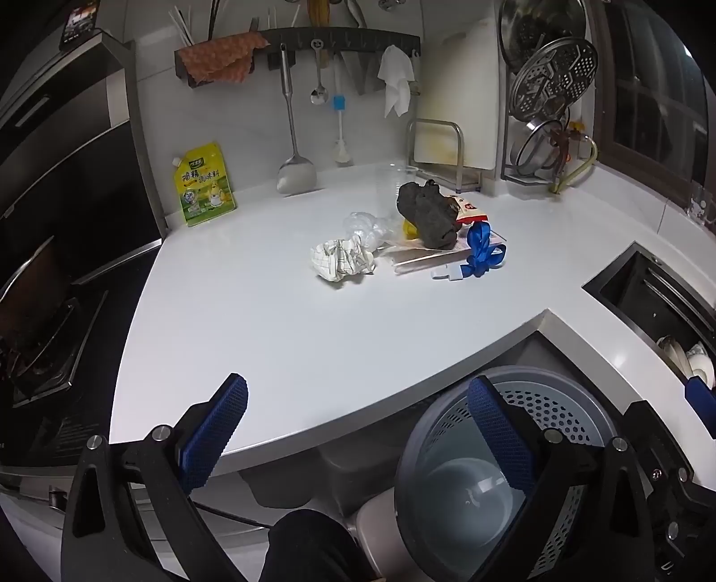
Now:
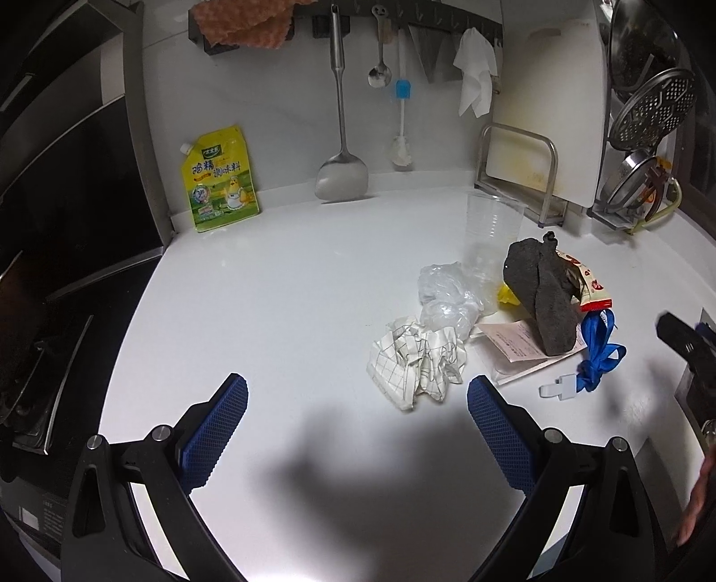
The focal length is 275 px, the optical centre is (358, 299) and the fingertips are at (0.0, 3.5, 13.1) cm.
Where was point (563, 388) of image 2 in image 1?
[450, 271]
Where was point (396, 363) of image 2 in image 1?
[323, 254]
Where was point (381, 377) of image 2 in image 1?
[316, 265]
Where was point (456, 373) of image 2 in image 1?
[366, 265]
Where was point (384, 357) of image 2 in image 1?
[317, 253]
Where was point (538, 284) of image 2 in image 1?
[415, 206]
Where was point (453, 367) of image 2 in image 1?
[362, 259]
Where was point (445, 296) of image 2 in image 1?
[358, 227]
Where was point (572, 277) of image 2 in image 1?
[454, 207]
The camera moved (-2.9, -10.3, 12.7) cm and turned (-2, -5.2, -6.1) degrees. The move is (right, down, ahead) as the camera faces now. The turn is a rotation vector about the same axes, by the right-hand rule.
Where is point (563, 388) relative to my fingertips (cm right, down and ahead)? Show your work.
In image 1: (450, 271)
Lens distortion: too large to triangulate
Estimated depth ≈ 17.2 cm
Right of the camera ≈ 17.0 cm
Down from the camera ≈ 7.4 cm
Offset = (right, down, depth) − fingertips = (17.0, 7.4, 17.2) − (0.0, 3.5, 13.1) = (17.0, 3.9, 4.1) cm
Between the fingers? no
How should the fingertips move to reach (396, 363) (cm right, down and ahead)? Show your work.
In image 1: (323, 254)
Lens distortion: small
Without the rotation = (323, 254) rotated by (2, 5.2, 6.1) degrees = (353, 242)
Disparity in y = 242 − 363 = -121 px
Pixels from centre = 242 − 299 = -57 px
Depth = (focal length × move down − pixels from centre × move ahead) ÷ disparity = (275 × (-10.3) − (-57) × 12.7) ÷ (-121) = (-2832.5 − (-723.9)) ÷ (-121) = -2108.6 ÷ (-121) = 17.4 cm
Right of the camera ≈ 2.5 cm
Down from the camera ≈ 4.2 cm
Offset = (right, down, depth) − fingertips = (2.5, 4.2, 17.4) − (0.0, 3.5, 13.1) = (2.5, 0.7, 4.3) cm
Between the fingers? no
